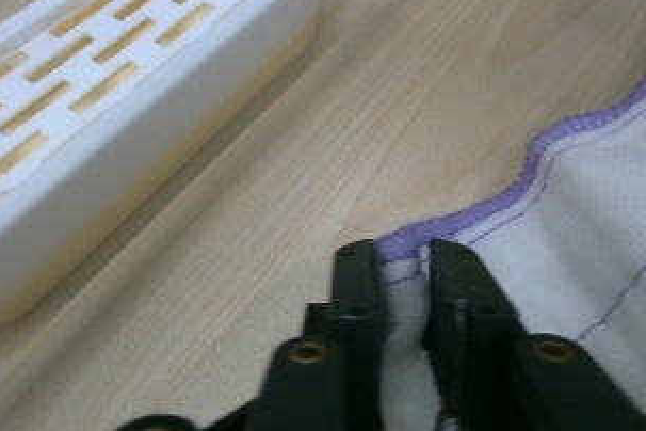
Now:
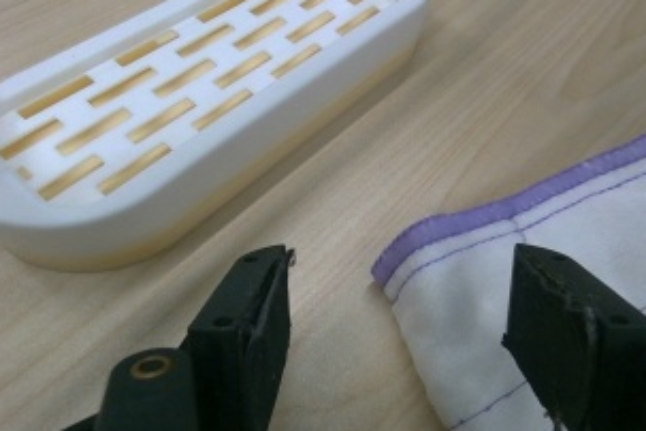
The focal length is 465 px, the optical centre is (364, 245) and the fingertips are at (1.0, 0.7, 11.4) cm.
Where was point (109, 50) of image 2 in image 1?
out of view
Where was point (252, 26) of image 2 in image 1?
[116, 33]
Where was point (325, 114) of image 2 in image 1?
[207, 123]
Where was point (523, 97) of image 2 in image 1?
[447, 67]
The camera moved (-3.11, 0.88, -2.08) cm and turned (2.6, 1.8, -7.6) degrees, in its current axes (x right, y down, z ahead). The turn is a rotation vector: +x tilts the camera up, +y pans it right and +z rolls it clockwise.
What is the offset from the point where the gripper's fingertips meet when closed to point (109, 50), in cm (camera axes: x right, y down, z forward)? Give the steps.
Match in image 1: out of view, so can't triangulate
Depth by eye ≈ 14.1 cm
Right of the camera = (x - centre x) × depth / focal length = (109 - 364) × 14.1 / 465 = -7.7 cm
Down from the camera = (y - centre y) × depth / focal length = (50 - 245) × 14.1 / 465 = -5.9 cm
Offset = (right, down, depth) - fingertips = (-7.7, -5.9, 14.1) - (1.0, 0.7, 11.4) = (-8.7, -6.6, 2.7) cm
Is that point where the fingertips would close? no
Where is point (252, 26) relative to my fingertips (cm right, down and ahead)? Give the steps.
Match in image 1: (116, 33)
Lens distortion: small
With the camera's turn undone = (116, 33) rotated by (-2.6, -1.8, 7.6) degrees = (131, 23)
Disparity in x = 131 - 252 = -121 px
Pixels from centre = 131 - 364 = -233 px
Depth = (focal length × move right - pixels from centre × move ahead) / disparity = (465 × (-3.11) - (-233) × (-2.08)) / (-121) = (-1446.15 - 484.64) / (-121) = -1930.79 / (-121) = 16.0 cm
Right of the camera = (x - centre x) × depth / focal length = (252 - 364) × 16.0 / 465 = -3.9 cm
Down from the camera = (y - centre y) × depth / focal length = (26 - 245) × 16.0 / 465 = -7.5 cm
Offset = (right, down, depth) - fingertips = (-3.9, -7.5, 16.0) - (1.0, 0.7, 11.4) = (-4.9, -8.2, 4.6) cm
Is that point where the fingertips would close? no
